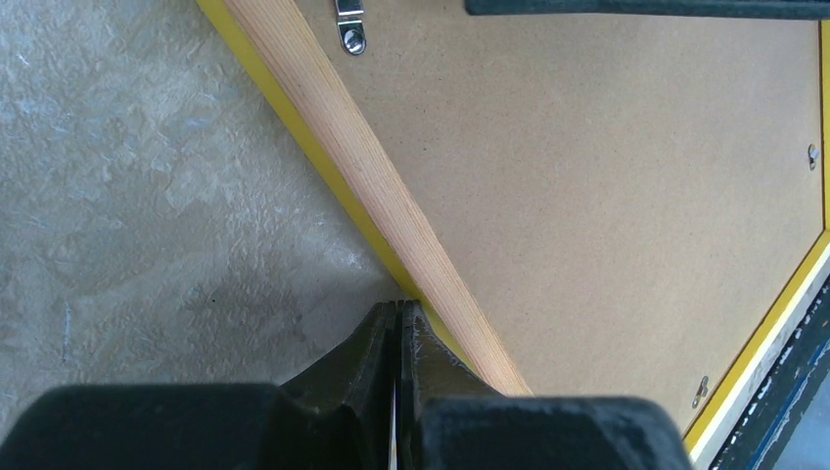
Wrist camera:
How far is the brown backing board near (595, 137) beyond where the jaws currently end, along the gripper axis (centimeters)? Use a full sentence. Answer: The forward distance from the fingertips along the tool axis to the brown backing board near (595, 137) is 8.6 cm.
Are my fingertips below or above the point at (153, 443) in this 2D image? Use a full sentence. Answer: In the 2D image, the fingertips are above the point at (153, 443).
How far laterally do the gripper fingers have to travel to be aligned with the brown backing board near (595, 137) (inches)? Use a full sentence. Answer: Seen from the wrist camera, the brown backing board near (595, 137) is offset from the fingertips by 3.5 in right.
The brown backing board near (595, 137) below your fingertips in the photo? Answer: No.
